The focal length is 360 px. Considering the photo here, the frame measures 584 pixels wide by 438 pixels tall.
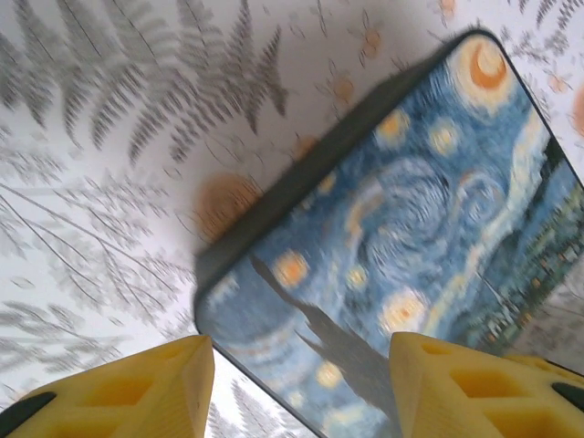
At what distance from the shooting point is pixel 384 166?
14.2 centimetres

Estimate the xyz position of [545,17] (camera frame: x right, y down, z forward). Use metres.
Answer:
(0.180, -0.145, 0.254)

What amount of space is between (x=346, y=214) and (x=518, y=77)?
0.339 ft

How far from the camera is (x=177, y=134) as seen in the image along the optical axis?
0.189 m

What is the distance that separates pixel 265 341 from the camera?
0.436 ft

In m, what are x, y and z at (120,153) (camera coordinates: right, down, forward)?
(-0.089, -0.034, 0.181)

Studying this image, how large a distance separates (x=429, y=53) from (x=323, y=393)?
21.2 centimetres

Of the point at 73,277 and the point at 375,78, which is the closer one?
the point at 73,277

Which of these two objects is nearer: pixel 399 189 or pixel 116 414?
pixel 116 414

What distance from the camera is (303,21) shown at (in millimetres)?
203

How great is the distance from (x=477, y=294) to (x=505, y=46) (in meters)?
0.187

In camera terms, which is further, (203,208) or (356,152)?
(203,208)

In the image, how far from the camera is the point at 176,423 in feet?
0.223

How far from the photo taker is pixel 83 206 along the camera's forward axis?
17.8 centimetres

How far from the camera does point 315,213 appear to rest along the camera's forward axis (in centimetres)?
13.4

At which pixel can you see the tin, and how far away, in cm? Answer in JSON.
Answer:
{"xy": [411, 228], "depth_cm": 14.8}

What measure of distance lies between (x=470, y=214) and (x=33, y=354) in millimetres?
222

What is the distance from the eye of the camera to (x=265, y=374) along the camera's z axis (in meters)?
0.134
